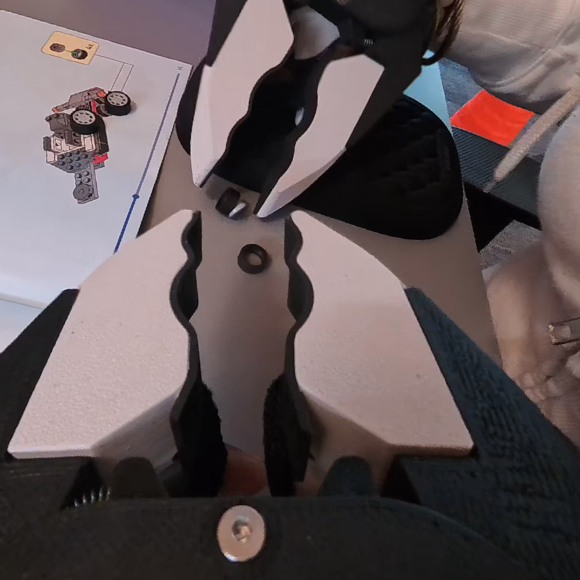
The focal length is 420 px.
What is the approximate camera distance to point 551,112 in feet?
0.789

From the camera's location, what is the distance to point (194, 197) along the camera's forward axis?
8.46 inches

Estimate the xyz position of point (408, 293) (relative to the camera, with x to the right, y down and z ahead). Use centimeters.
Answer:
(2.5, 0.0, 9.6)

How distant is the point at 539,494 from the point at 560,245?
19.4cm

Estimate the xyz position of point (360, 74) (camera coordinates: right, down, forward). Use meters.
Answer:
(0.031, -0.101, 0.189)

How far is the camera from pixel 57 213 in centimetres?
18.1

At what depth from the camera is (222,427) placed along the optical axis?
0.552 feet

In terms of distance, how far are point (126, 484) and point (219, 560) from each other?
1.7 cm

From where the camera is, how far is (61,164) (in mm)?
194

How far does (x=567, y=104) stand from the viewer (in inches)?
9.23

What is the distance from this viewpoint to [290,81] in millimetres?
251

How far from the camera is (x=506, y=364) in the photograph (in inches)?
9.20

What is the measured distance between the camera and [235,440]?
0.551 feet

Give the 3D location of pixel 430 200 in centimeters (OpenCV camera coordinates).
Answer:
(7.9, -5.4, 24.7)
